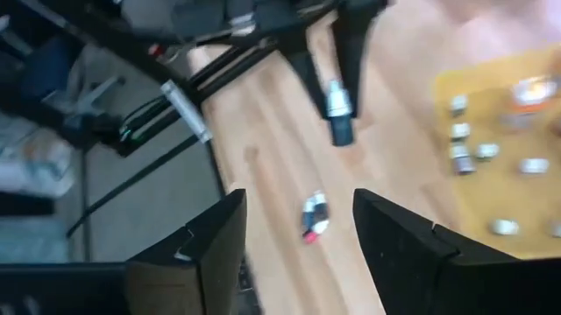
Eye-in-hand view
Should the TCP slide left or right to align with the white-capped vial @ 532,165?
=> right
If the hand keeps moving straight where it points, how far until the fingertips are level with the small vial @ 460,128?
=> 29.1 cm
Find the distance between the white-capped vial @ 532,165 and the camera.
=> 36.5 cm
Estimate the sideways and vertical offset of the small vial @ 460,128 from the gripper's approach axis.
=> right 24.5 cm, then down 4.8 cm
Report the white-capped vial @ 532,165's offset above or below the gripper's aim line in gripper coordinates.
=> down 8.5 cm
